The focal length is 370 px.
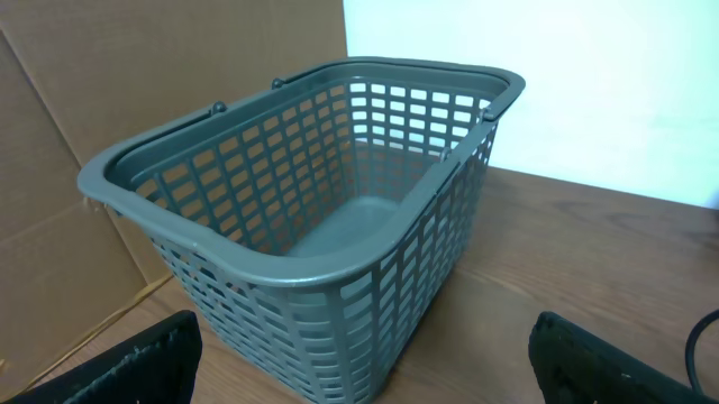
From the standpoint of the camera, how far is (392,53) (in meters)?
0.797

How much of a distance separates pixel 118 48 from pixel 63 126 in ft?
0.366

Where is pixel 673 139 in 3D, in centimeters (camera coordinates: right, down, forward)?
(53.4, -10.7, 62.0)

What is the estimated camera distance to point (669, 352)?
1.409ft

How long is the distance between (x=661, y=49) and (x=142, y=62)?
0.763m

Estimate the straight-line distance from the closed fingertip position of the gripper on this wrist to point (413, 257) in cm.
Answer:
24.6

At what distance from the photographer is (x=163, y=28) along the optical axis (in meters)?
0.473

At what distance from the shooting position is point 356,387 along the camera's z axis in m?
0.350

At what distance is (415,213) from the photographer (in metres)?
0.229

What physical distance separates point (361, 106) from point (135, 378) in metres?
0.567

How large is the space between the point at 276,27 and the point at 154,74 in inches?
9.52

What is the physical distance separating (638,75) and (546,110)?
14.8 cm

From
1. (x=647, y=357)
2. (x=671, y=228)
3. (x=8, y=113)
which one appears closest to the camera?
(x=8, y=113)

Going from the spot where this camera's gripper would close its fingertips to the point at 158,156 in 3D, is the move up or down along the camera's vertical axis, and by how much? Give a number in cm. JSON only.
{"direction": "up", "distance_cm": 8.0}

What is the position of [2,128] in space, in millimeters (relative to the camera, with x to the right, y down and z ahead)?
(-367, -75, 369)

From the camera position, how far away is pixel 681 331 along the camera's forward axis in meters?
0.451

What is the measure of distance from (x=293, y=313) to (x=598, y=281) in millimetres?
481

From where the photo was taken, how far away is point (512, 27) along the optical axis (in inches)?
25.81

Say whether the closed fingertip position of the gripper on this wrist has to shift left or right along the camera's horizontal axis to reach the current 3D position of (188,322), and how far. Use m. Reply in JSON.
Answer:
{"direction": "left", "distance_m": 0.043}

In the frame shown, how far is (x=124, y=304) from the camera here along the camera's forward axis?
1.758 ft

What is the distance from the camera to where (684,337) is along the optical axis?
445 mm

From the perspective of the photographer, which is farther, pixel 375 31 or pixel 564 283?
pixel 375 31

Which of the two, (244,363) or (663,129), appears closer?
(244,363)

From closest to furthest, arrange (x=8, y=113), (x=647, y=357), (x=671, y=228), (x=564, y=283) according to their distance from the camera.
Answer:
(x=8, y=113) → (x=647, y=357) → (x=564, y=283) → (x=671, y=228)

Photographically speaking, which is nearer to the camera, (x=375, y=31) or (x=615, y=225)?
(x=615, y=225)

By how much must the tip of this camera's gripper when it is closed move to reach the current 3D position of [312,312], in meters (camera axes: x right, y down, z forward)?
(-0.031, 0.039, 0.143)

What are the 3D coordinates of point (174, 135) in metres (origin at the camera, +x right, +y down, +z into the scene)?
(-0.194, -0.069, 0.375)
